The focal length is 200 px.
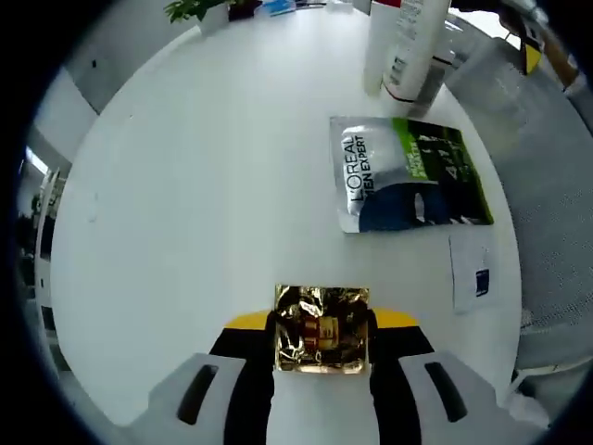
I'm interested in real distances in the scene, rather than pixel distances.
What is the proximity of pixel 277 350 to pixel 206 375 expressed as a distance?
0.073 metres

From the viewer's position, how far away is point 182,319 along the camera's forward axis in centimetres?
12.1

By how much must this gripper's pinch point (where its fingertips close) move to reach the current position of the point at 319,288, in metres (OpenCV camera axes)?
(0.005, -0.011, 0.000)

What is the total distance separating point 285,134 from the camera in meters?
0.166

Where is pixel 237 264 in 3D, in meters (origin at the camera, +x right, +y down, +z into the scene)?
(-0.057, 0.027, 0.134)

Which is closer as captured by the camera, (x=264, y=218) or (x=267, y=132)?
(x=264, y=218)

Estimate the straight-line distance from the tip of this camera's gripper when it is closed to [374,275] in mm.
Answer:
47

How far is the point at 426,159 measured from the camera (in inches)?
5.93

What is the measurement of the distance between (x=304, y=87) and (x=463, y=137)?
0.200m

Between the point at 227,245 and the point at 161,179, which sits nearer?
the point at 227,245

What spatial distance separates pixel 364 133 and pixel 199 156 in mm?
163

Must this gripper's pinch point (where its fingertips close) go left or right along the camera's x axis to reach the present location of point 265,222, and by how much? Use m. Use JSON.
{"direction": "left", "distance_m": 0.035}

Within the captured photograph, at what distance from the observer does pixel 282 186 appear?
15.0cm

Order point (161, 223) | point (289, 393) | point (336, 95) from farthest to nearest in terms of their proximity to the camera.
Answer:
1. point (336, 95)
2. point (161, 223)
3. point (289, 393)

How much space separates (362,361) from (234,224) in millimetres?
134

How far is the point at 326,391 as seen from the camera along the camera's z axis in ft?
0.346

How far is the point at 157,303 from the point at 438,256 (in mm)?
244

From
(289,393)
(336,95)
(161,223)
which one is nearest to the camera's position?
(289,393)

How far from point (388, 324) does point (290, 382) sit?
0.288ft

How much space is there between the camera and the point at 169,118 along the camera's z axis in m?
0.193

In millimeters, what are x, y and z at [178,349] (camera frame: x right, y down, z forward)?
(-118, 104, 113)

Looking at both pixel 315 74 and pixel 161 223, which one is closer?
pixel 161 223

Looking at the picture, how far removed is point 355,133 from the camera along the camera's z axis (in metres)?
0.162

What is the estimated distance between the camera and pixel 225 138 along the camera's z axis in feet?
0.554

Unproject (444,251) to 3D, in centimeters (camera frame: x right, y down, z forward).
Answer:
(10.2, 1.9, 13.2)

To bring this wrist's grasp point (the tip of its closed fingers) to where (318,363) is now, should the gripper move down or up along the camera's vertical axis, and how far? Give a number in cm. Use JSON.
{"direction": "down", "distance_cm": 3.6}

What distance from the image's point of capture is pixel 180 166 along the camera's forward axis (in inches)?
6.41
